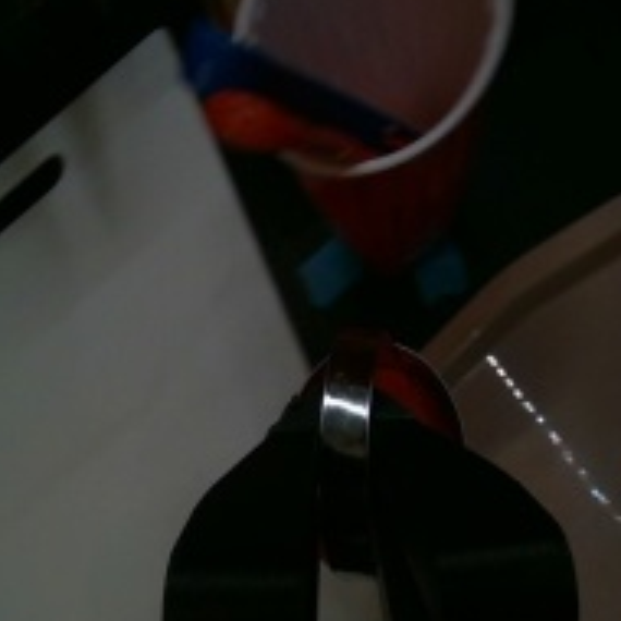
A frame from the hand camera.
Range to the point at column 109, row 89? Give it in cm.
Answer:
35.8 centimetres
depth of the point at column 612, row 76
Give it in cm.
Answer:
26.5 centimetres
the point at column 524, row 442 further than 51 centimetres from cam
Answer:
no
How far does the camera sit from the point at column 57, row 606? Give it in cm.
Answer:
25.1 centimetres
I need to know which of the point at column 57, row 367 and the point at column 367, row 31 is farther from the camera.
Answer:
the point at column 57, row 367
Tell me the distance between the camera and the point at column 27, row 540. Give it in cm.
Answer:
26.7 centimetres
